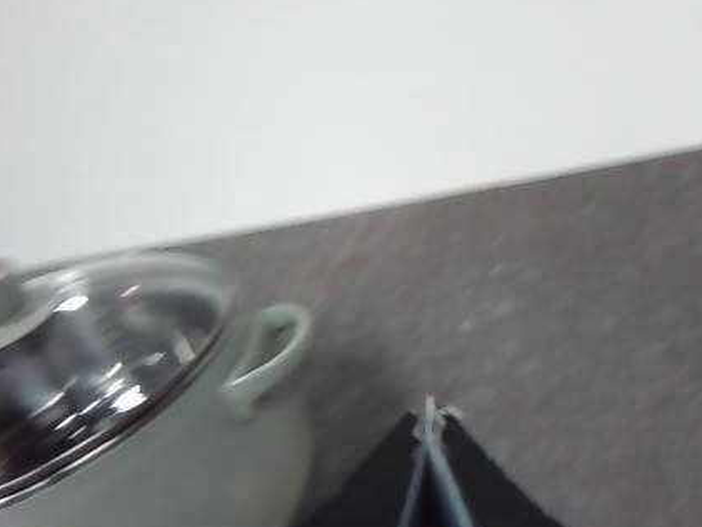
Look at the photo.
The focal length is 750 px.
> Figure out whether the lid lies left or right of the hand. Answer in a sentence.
Relative to the end effector, the lid falls on the left.
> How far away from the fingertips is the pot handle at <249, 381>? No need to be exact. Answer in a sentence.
From the fingertips, the distance to the pot handle at <249, 381> comes to 0.25 metres.
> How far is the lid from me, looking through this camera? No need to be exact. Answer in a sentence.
The lid lies at roughly 0.45 metres from the camera.
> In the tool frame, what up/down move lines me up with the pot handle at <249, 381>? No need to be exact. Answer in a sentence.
In the gripper's own frame, the vertical correction needed to align with the pot handle at <249, 381> is 0.10 metres down.
